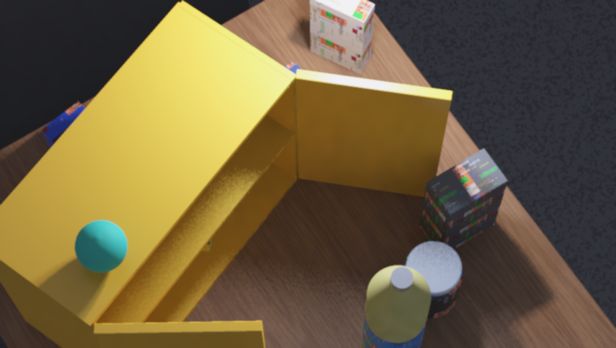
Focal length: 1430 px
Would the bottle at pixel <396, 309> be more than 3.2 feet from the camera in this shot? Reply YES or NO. YES
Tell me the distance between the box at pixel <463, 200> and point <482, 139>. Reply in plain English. A straight line from the box at pixel <463, 200> to point <482, 139> would be 4 feet long.
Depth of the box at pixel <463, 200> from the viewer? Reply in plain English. The box at pixel <463, 200> is at a depth of 7 feet.
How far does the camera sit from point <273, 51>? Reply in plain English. Relative to the camera, point <273, 51> sits at a depth of 8 feet.
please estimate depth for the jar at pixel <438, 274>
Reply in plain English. The photo places the jar at pixel <438, 274> at a depth of 7 feet.
